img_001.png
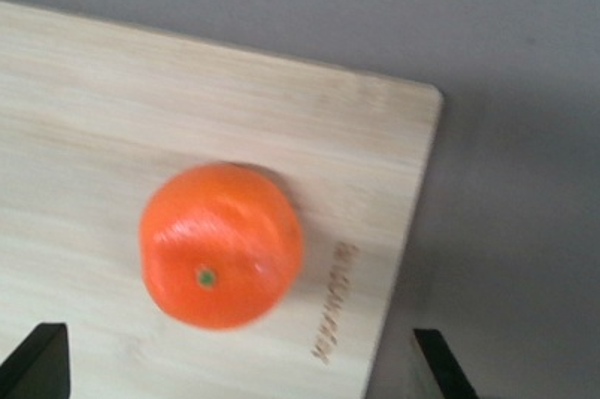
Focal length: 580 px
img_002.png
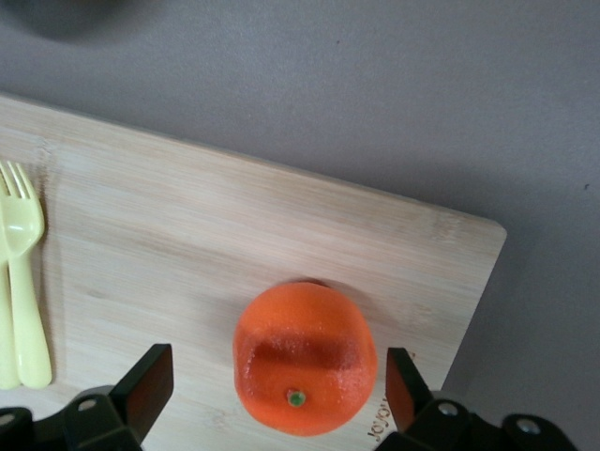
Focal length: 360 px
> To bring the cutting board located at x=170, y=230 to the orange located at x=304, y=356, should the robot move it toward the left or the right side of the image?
Right
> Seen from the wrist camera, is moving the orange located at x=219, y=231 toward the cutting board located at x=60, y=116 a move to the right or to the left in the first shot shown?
Left
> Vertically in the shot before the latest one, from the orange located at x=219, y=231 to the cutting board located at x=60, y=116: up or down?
Up
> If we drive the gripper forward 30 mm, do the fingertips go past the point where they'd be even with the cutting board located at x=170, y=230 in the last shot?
No
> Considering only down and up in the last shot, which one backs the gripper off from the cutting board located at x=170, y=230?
Down
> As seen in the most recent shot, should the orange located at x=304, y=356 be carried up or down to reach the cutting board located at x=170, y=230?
Up
